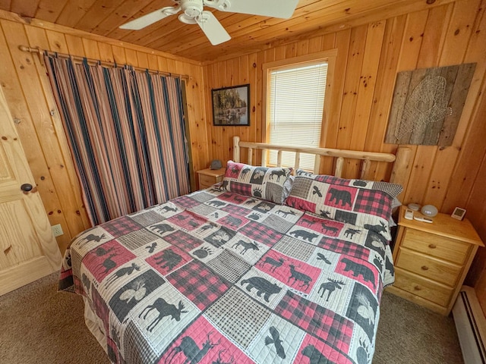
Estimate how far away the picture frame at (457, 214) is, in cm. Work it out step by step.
Endpoints: (453, 211), (464, 216)
True size ≈ 9.8 cm
Size in the image = √((464 − 453)² + (216 − 211)²) = 12 px
Focal length ≈ 200 px
Distance from the camera = focal length × true size ÷ size in the image = 200 × 9.8 ÷ 12 = 163.3 cm
